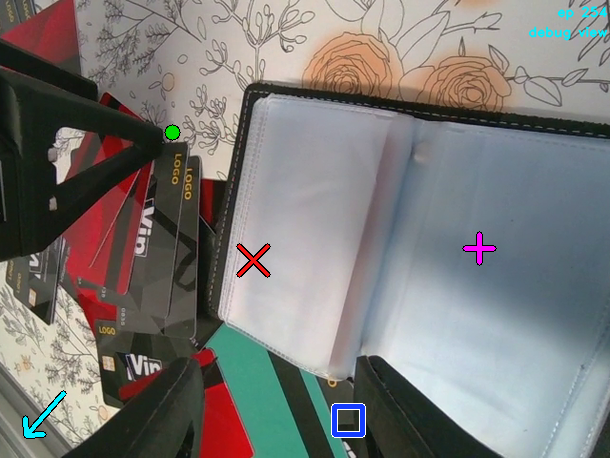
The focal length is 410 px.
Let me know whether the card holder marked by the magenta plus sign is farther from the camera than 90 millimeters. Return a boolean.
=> true
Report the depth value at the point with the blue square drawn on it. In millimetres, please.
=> 162
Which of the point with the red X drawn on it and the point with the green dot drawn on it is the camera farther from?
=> point with the green dot drawn on it
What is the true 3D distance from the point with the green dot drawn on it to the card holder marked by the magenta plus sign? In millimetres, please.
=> 150
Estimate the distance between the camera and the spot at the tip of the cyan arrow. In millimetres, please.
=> 299
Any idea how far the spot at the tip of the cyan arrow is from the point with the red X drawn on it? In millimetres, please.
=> 280
